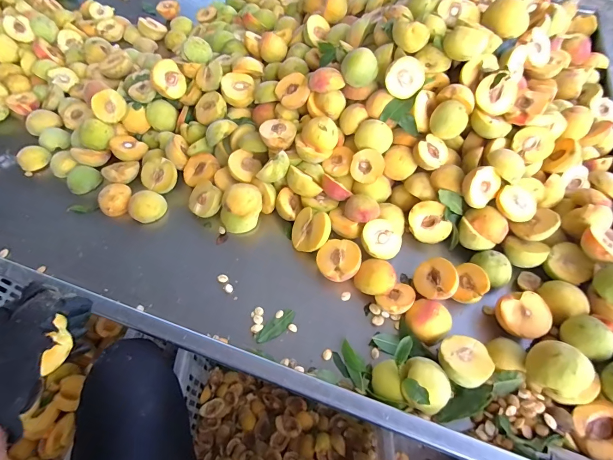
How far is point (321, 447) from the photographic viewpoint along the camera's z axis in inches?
22.31

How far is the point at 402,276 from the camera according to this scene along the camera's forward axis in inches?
20.73

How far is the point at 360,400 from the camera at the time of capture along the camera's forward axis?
0.388 metres

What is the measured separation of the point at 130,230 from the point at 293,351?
1.139 ft

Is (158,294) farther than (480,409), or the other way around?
(158,294)

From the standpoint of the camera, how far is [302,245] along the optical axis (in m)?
0.544

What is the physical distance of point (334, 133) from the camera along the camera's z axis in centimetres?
55.2

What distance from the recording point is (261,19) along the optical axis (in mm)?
830

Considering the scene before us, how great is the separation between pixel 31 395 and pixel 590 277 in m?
0.675

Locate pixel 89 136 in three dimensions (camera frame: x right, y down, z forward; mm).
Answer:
(-395, -169, 634)

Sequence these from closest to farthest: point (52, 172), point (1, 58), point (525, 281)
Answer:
1. point (525, 281)
2. point (52, 172)
3. point (1, 58)

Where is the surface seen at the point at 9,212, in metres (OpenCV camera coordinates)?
(-0.517, -0.030, 0.609)

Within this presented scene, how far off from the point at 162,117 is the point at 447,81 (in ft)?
1.716

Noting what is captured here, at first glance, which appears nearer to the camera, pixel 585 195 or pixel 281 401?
pixel 585 195

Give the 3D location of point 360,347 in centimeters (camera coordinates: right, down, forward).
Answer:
(7.3, 15.9, 46.6)

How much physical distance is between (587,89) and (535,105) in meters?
0.267

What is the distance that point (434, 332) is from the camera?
0.452m

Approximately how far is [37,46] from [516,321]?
110.4 centimetres

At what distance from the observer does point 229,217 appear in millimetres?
568

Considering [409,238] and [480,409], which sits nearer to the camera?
[480,409]

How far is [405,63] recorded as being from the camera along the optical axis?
52.8 cm

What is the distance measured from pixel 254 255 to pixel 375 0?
0.565 m

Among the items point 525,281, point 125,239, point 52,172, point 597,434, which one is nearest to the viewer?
point 597,434
